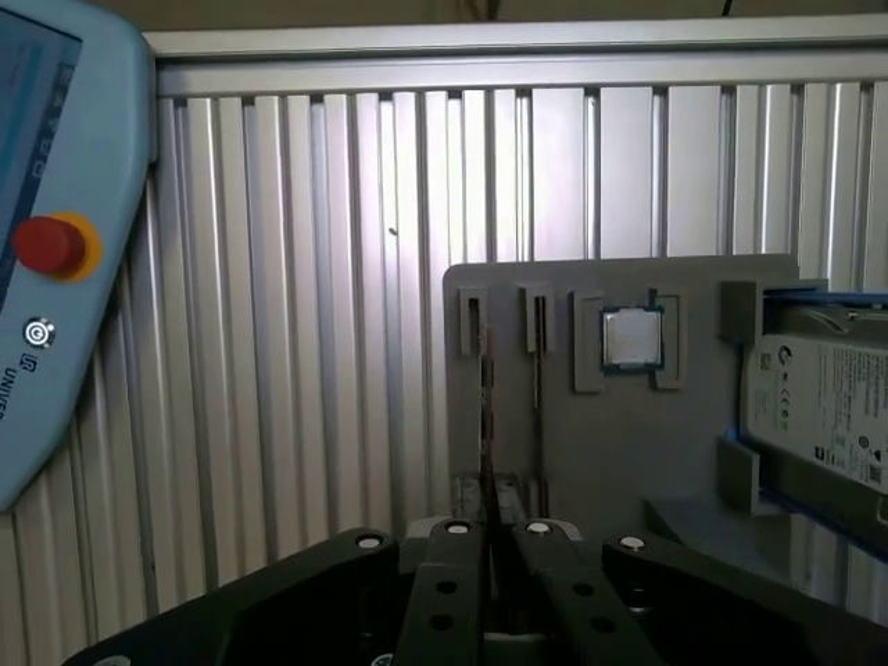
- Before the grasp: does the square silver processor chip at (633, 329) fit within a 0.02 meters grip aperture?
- no
